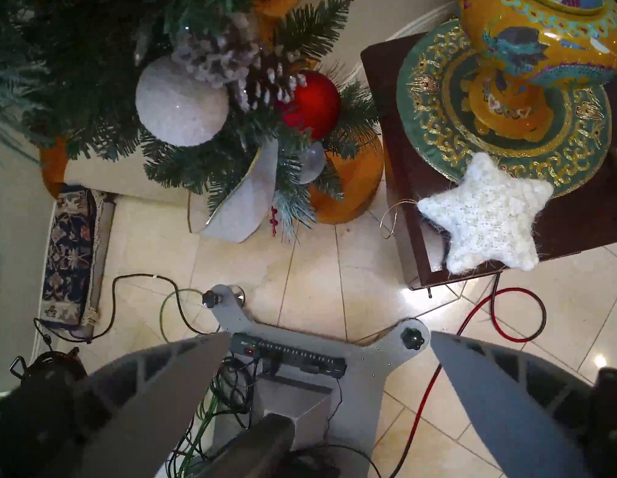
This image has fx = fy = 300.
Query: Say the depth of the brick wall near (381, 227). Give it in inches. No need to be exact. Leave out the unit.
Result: not found
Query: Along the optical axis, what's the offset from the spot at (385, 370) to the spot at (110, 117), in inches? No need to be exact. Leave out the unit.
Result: -24
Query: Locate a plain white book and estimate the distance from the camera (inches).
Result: not visible
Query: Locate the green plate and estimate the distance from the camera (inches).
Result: (423, 99), 13 inches
